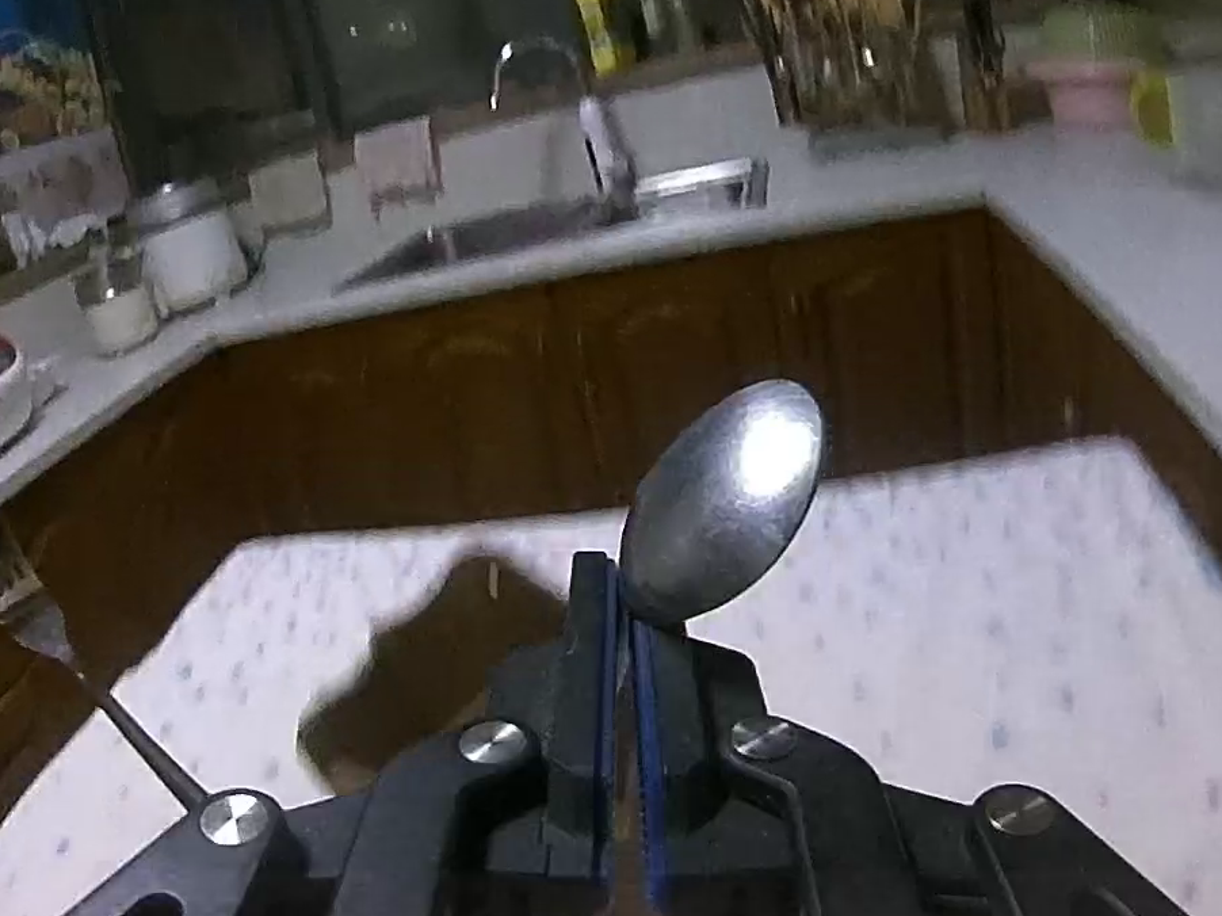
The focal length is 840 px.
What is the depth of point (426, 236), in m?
1.844
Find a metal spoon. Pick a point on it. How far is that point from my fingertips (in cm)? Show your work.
Where the fingertips would meet: pixel (619, 589), depth ≈ 12.9 cm
Metal spoon: pixel (717, 508), depth ≈ 10.8 cm
Ahead = object depth - fingertip depth = 10.8 - 12.9 = -2.1 cm
Right of the fingertips ≈ 1.3 cm
Down from the fingertips ≈ -1.7 cm
Straight-line distance = sqrt(ahead^2 + right^2 + down^2) = sqrt((-2.1)^2 + 1.3^2 + (-1.7)^2) = 3.0 cm
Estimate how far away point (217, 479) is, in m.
1.486
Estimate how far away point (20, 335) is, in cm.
157.3
